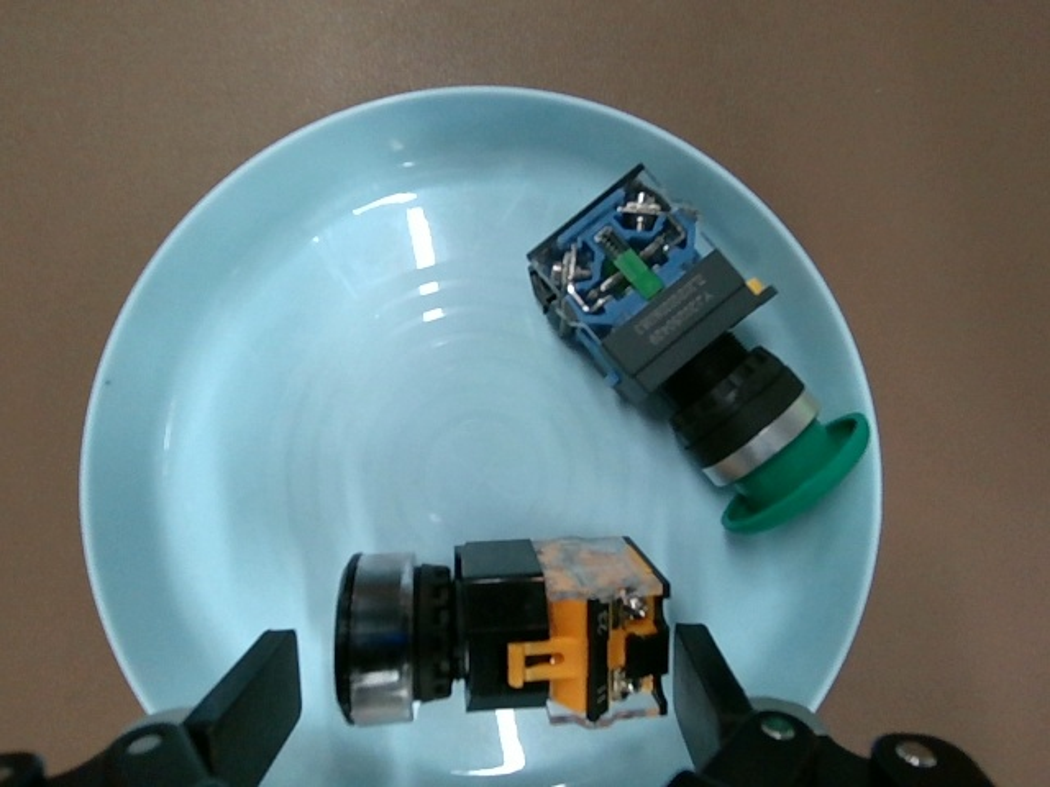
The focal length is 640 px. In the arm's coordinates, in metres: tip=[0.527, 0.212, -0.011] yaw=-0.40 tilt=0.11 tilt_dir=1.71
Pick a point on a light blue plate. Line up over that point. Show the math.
Light blue plate: at (337, 377)
Going straight down, the gripper lands at: (490, 641)
Gap right in the picture ~ -0.038 m
Gap up in the picture ~ 0.069 m
Picture right, in the arm's axes = (cos(yaw), sin(yaw)) = (cos(-0.40), sin(-0.40)) = (0.921, -0.389)
Picture up, in the arm's axes = (-sin(yaw), cos(yaw)) = (0.389, 0.921)
Move = gap right * picture right + gap up * picture up = -0.038 * (0.921, -0.389) + 0.069 * (0.389, 0.921) = (-0.008, 0.078) m
Target = tip + move = (0.527, 0.212) + (-0.008, 0.078) = (0.519, 0.290) m
Distance to move = sqrt((-0.008)**2 + 0.078**2) = 0.078 m
Already lined up (within 0.02 m)? 0.078 >= 0.02, so no
